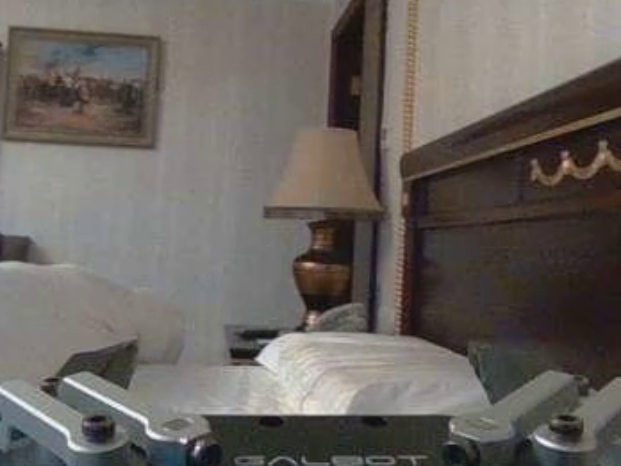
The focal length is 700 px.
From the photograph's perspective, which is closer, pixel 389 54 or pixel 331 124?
pixel 389 54

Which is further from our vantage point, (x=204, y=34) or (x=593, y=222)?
(x=204, y=34)

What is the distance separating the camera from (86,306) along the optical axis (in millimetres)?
1367

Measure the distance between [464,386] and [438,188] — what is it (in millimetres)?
748

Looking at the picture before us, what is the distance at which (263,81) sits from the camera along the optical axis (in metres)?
3.661

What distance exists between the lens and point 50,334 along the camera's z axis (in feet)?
4.077

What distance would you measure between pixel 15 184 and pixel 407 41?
220.7cm

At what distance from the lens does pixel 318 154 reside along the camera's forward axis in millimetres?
2345

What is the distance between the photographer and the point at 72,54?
3505mm

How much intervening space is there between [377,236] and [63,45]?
2038 millimetres

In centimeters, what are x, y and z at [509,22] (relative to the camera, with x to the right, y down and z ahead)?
(42.6, -45.3, 149.9)

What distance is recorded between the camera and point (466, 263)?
159.0 centimetres

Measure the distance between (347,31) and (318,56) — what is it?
302 millimetres

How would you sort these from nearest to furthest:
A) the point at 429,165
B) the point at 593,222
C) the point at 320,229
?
the point at 593,222 → the point at 429,165 → the point at 320,229

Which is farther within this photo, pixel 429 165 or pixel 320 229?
pixel 320 229

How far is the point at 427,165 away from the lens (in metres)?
1.795

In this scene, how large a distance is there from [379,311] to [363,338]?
773 millimetres

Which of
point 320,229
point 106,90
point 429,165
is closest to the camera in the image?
point 429,165

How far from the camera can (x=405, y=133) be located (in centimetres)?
221.7

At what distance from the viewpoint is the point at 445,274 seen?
173.5 centimetres

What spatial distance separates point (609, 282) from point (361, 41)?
106.99 inches

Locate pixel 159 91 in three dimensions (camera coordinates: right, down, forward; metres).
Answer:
(-0.786, -0.736, 3.576)

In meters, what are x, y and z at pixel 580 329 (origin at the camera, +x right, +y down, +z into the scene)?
(0.417, 0.148, 1.112)
